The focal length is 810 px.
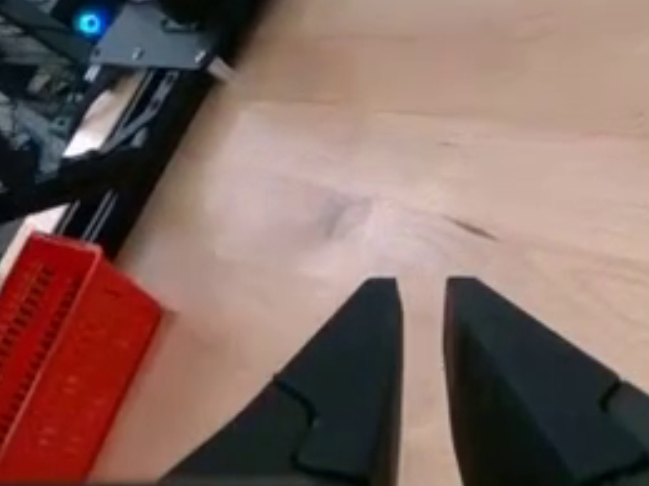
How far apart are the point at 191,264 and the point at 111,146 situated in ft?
0.405

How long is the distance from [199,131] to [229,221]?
0.103m

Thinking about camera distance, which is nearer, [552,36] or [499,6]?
[552,36]

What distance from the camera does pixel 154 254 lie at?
524mm

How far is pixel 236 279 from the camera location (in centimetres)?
44.8

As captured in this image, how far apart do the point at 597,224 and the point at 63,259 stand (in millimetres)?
320

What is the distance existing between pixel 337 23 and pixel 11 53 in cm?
252.3

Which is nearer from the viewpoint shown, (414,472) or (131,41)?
(414,472)

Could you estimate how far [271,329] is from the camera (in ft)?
1.336

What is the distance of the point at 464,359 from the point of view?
0.308 ft

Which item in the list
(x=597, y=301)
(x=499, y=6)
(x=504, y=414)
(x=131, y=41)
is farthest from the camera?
(x=131, y=41)

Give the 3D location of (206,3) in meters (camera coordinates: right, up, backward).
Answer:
(-0.083, 0.170, -0.567)

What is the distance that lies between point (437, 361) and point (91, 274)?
21.0cm

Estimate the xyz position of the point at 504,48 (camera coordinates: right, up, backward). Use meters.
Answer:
(0.085, 0.092, -0.376)

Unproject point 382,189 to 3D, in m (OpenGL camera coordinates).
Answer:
(0.028, 0.027, -0.395)

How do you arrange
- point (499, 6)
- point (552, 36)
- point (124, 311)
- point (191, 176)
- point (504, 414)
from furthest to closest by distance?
1. point (191, 176)
2. point (124, 311)
3. point (499, 6)
4. point (552, 36)
5. point (504, 414)

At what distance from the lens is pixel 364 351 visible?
82mm

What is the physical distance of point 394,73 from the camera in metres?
0.429

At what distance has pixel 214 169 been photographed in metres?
0.519

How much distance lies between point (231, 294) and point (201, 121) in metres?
0.164

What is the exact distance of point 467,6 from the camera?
1.344 ft

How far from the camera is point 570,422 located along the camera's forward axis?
6.8 centimetres

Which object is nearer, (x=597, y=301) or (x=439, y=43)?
(x=597, y=301)
